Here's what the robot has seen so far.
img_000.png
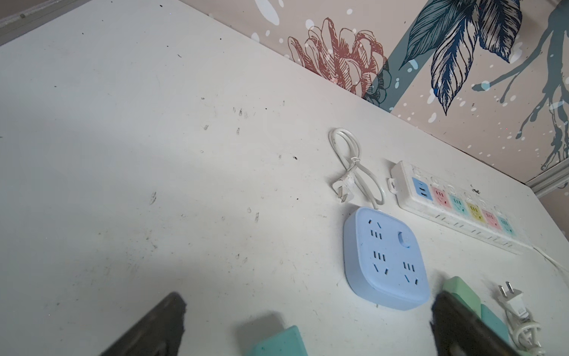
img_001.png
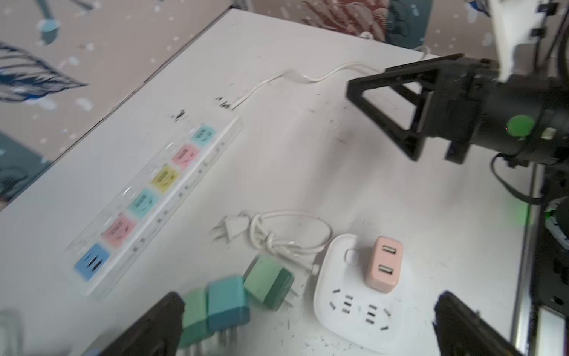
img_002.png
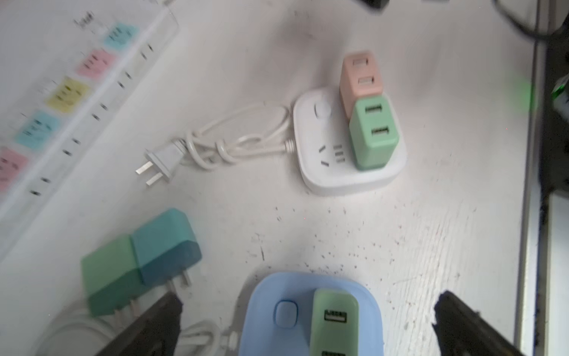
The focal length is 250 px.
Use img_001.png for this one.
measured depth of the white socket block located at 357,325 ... 26 cm
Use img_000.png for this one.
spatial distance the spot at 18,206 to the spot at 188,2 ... 45 cm
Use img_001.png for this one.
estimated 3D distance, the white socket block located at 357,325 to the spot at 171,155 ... 34 cm
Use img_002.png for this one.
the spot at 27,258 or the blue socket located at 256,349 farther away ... the spot at 27,258
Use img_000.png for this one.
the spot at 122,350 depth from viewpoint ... 7 cm
